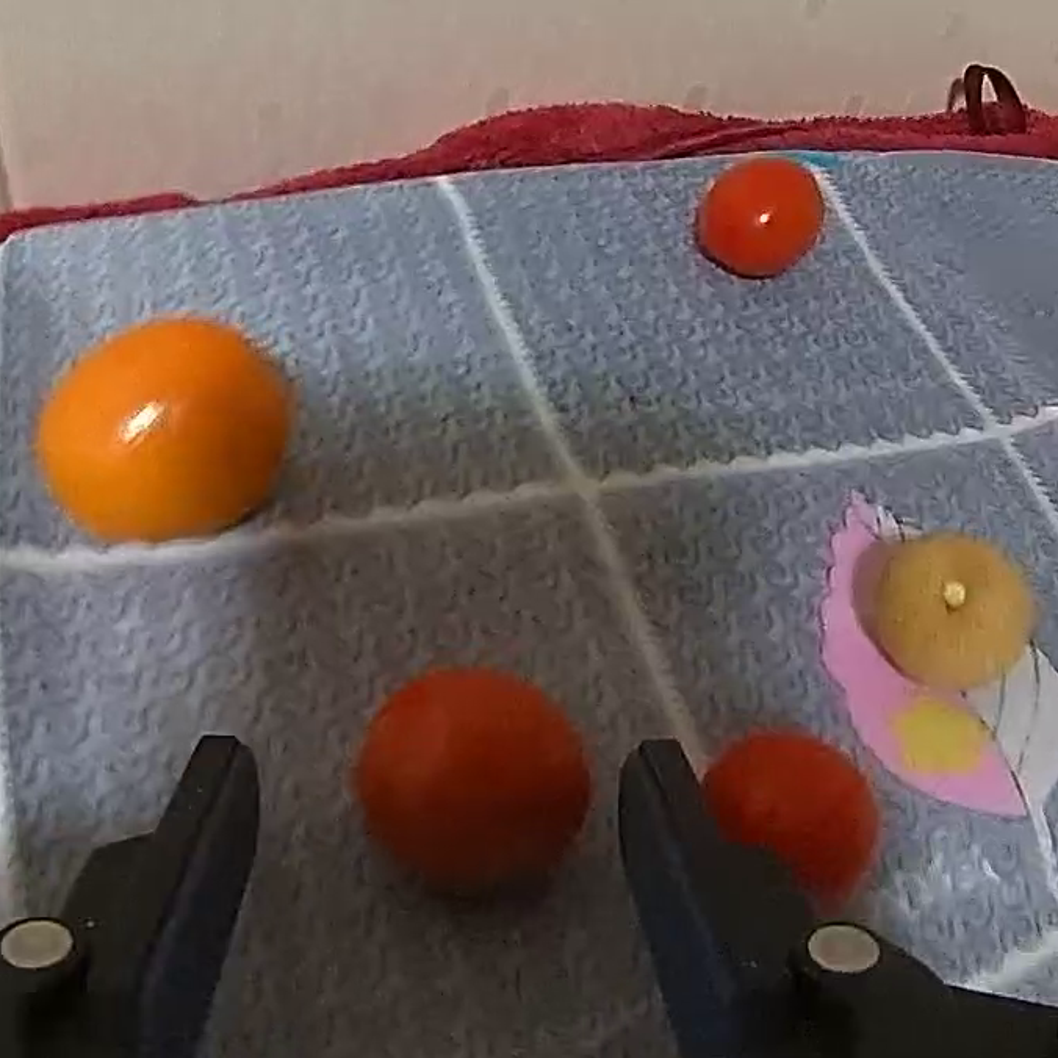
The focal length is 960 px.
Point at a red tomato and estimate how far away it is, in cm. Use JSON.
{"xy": [471, 773], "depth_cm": 11.1}
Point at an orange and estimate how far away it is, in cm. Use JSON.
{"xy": [168, 428], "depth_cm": 13.8}
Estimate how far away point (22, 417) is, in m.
0.167
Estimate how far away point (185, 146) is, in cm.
23.5
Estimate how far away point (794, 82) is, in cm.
26.5
